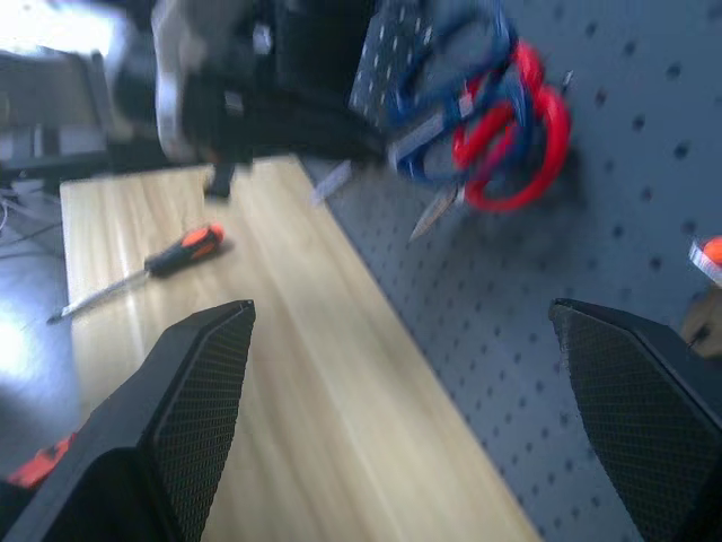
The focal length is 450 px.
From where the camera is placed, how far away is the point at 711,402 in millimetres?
61

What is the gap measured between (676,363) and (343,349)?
35.7cm

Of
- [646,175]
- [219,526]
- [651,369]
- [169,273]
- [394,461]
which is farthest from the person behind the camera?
[169,273]

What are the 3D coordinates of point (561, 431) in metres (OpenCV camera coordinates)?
(0.134, 0.105, 0.286)

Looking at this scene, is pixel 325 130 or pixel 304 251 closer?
pixel 325 130

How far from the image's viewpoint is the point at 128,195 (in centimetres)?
52.2

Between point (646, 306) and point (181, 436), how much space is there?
23.0 centimetres

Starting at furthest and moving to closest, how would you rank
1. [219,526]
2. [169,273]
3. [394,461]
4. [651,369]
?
[169,273] → [394,461] → [219,526] → [651,369]

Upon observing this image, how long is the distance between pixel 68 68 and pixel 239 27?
0.09m

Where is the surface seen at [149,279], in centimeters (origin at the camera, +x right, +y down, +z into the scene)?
(-20.5, 0.9, 44.0)

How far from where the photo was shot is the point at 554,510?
30.6cm

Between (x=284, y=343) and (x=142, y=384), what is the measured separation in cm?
34.8

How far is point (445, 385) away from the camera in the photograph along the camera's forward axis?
0.40 metres

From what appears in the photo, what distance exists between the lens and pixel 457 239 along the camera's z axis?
0.34 meters

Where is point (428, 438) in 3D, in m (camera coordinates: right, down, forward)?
(0.060, 0.139, 0.365)

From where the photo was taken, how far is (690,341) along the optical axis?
0.654 feet

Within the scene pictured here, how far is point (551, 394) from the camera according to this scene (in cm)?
28.7

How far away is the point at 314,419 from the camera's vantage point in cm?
36.1

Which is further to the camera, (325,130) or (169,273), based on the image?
(169,273)

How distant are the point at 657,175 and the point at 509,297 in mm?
124

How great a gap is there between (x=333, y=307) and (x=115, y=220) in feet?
0.86

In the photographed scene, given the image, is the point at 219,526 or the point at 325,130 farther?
the point at 219,526

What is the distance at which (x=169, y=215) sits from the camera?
20.07 inches
